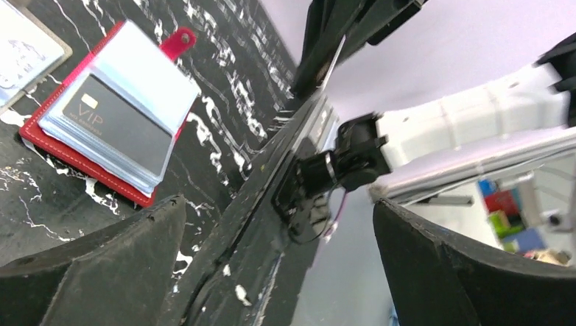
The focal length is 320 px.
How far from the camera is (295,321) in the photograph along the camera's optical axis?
386mm

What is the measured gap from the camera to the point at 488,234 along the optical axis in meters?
2.783

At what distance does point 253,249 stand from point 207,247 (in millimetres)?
72

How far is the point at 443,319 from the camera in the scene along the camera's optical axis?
3.35 inches

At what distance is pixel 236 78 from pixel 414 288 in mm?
410

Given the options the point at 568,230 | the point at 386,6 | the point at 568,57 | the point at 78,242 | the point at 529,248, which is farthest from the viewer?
the point at 529,248

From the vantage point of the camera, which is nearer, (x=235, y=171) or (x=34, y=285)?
(x=34, y=285)

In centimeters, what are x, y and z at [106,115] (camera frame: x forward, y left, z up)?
(24.9, 14.4, 3.7)

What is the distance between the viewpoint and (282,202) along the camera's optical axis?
44.0 centimetres

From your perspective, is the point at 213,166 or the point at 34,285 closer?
the point at 34,285

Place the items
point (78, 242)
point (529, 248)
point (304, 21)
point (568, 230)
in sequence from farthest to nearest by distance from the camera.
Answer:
point (529, 248)
point (568, 230)
point (304, 21)
point (78, 242)

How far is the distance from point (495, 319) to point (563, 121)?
0.396 meters

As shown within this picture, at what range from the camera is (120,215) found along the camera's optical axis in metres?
0.249

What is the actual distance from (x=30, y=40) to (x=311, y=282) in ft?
1.315

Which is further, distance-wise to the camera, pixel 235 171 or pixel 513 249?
pixel 513 249

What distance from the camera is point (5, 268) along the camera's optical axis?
0.062 m

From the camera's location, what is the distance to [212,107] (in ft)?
1.286

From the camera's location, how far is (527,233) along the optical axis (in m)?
2.612

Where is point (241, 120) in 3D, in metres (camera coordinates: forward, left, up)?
(0.435, 0.064, 0.058)

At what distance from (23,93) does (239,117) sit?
0.246m

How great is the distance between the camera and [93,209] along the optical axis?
9.16 inches

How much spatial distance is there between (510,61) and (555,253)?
2.544 m

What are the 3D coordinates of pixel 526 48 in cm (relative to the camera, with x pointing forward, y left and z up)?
(58.3, -43.5, 20.8)
